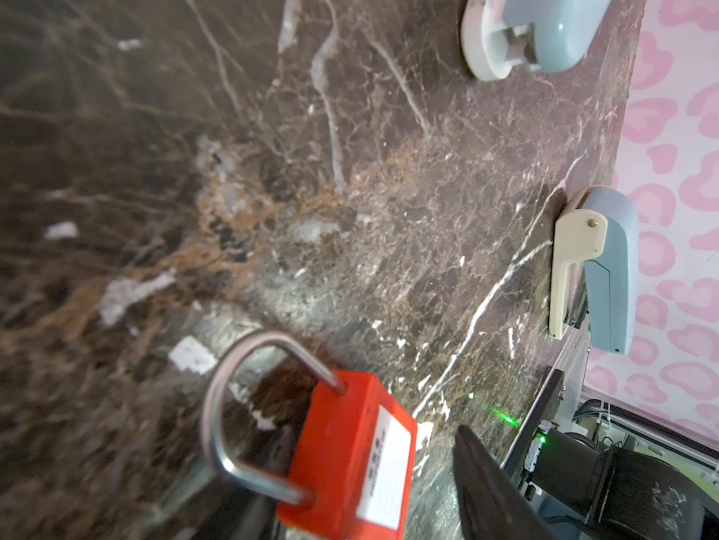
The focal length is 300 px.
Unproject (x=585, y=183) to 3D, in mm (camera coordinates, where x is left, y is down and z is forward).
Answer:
(-222, -79, 286)

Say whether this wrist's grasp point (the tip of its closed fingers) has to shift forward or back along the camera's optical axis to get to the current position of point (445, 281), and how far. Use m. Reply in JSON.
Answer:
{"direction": "forward", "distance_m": 0.050}

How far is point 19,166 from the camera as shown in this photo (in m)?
0.049

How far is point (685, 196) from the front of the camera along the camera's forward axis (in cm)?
38.9

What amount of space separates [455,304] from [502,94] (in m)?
0.098

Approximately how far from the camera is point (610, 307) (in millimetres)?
251

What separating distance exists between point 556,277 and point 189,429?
29.5 cm

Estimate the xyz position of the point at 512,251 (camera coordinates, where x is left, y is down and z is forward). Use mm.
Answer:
(-100, -11, 193)

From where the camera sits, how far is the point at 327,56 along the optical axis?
0.257ft

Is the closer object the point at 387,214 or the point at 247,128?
the point at 247,128

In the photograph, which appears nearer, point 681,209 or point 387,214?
point 387,214

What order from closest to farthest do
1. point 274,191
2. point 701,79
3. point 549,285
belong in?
point 274,191, point 549,285, point 701,79

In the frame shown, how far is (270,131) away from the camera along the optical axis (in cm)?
7.3

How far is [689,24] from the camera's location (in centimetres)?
32.3

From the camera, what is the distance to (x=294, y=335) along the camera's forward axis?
0.091m

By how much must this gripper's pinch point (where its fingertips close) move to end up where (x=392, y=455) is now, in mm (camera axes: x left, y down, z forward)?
(-7, 5, 4)

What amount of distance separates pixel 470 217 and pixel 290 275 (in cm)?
10.0

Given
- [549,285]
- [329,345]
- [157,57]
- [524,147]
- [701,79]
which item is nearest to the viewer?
[157,57]

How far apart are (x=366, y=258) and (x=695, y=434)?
0.773 m

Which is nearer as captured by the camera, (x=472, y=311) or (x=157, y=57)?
(x=157, y=57)

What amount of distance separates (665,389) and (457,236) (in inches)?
26.10

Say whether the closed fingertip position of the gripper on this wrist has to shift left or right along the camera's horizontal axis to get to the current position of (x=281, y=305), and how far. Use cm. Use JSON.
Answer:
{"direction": "left", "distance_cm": 2.5}

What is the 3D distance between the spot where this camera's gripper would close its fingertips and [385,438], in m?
0.005

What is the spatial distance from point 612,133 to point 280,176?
0.399 meters

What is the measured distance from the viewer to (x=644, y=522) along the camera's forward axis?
245 mm

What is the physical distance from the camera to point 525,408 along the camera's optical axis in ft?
1.063

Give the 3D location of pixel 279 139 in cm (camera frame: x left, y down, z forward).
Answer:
(1.9, -3.0, 7.5)
